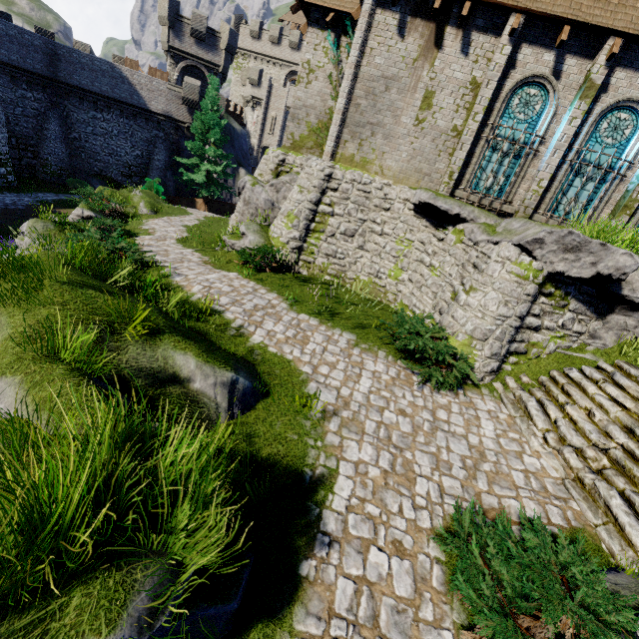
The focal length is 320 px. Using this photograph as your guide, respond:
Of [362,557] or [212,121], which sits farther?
[212,121]

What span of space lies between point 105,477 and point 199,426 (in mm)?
2077

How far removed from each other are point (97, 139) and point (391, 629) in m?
38.5

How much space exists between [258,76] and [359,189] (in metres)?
41.7

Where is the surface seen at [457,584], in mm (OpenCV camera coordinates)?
(1627, 3119, 3760)

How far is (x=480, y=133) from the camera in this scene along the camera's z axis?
11.7m

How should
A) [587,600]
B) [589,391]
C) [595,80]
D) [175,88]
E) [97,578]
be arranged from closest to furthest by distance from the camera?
[97,578] < [587,600] < [589,391] < [595,80] < [175,88]

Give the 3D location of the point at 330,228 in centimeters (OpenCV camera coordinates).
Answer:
(47, -378, 1321)

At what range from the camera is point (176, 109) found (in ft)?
95.7

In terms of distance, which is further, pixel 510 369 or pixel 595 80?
pixel 595 80

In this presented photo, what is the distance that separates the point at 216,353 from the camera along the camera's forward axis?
5.62m

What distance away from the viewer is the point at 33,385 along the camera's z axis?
3.68 m

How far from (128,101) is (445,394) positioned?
35.2m

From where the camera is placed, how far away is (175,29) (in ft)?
97.3

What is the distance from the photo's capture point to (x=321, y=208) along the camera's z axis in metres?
13.1

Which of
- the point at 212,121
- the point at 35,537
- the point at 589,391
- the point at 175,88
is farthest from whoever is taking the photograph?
the point at 175,88

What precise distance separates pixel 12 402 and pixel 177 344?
2.02 meters

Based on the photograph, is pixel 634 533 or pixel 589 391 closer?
pixel 634 533

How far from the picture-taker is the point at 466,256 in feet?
33.4

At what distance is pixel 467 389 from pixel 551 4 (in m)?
12.2

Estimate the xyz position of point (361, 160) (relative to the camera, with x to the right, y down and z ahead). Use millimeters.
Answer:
(1708, -6410, 12859)

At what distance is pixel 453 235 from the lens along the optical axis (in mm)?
10781

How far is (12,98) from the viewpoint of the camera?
81.8 ft
